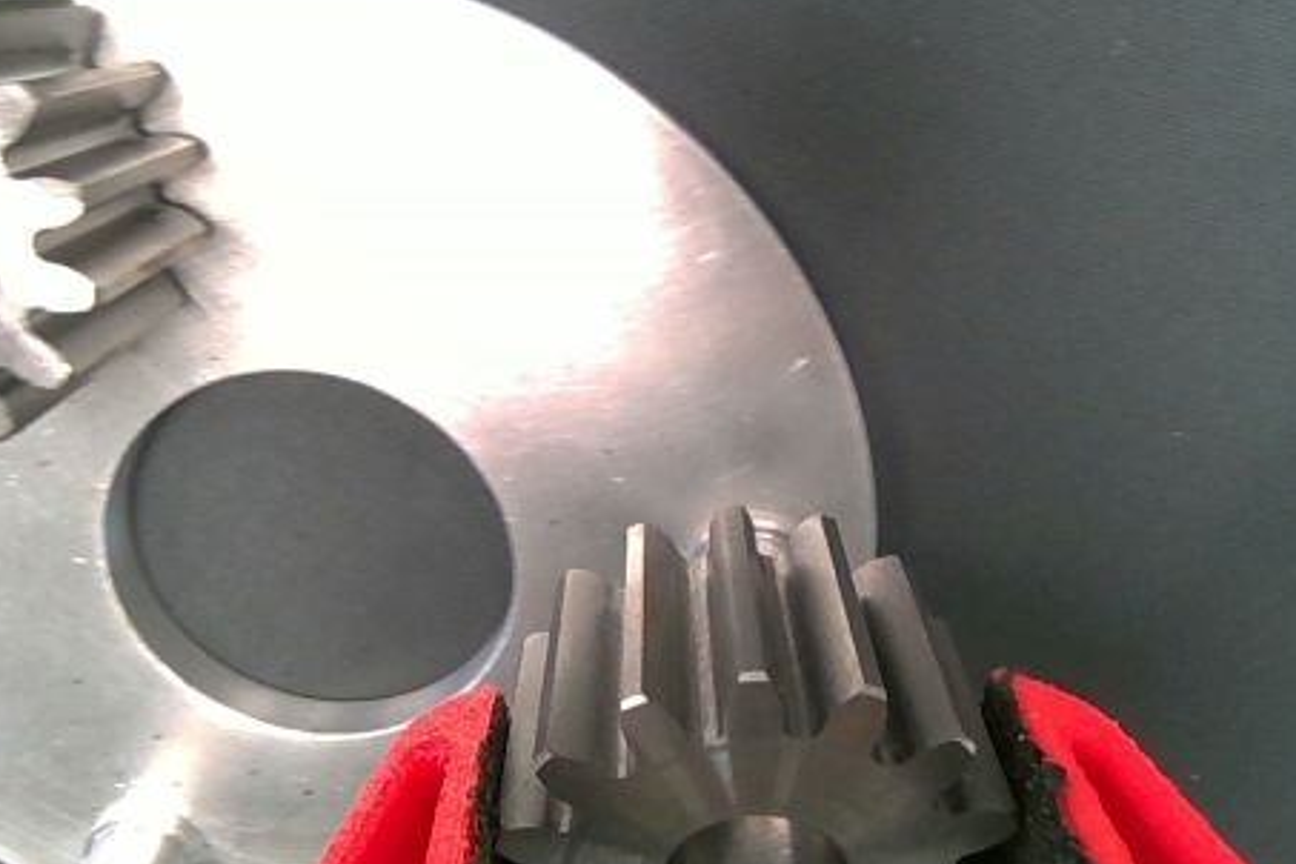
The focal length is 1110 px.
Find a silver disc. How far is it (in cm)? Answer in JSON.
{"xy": [464, 224], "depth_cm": 11.5}
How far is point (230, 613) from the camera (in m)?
0.140
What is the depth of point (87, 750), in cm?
14.1
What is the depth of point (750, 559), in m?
0.093
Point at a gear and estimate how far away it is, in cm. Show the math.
Position in the image: (750, 768)
Edge pixels: (507, 779), (1002, 779)
Size in pixels = 1002 − 507 = 495 px
Physical size ≈ 3.9 cm
Depth = focal length × physical size / size in pixels = 1110 × 3.9 / 495 = 8.7 cm
